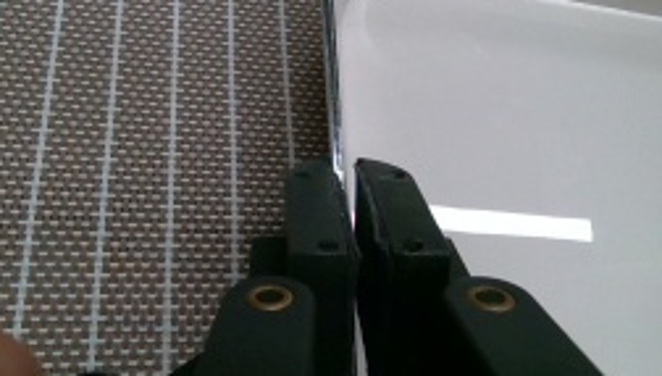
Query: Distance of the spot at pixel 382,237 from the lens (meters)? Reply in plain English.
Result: The distance between the lens and the spot at pixel 382,237 is 0.08 meters.
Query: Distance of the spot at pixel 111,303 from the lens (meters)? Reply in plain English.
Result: The distance between the lens and the spot at pixel 111,303 is 0.10 meters.
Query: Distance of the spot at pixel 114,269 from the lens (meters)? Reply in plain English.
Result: The distance between the lens and the spot at pixel 114,269 is 0.10 meters.
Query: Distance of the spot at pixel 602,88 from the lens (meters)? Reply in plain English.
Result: The distance between the lens and the spot at pixel 602,88 is 0.16 meters.
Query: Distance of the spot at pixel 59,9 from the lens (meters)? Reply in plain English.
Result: The distance between the lens and the spot at pixel 59,9 is 0.12 meters.
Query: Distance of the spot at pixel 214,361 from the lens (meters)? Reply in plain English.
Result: The distance between the lens and the spot at pixel 214,361 is 0.06 meters.
